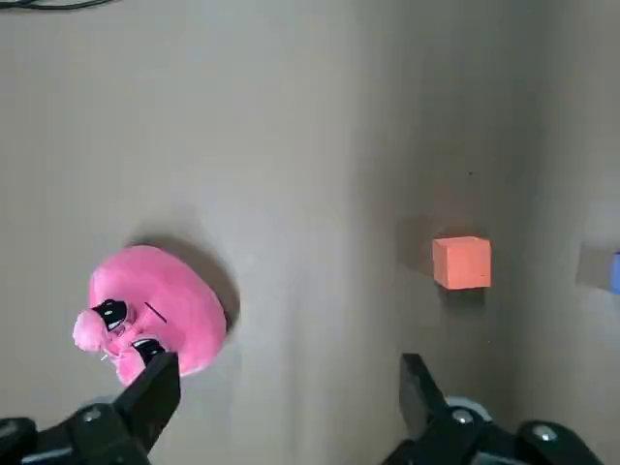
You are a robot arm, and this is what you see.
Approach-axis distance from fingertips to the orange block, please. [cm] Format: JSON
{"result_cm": 35.2}
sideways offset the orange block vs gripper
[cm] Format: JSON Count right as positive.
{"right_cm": 20.4}
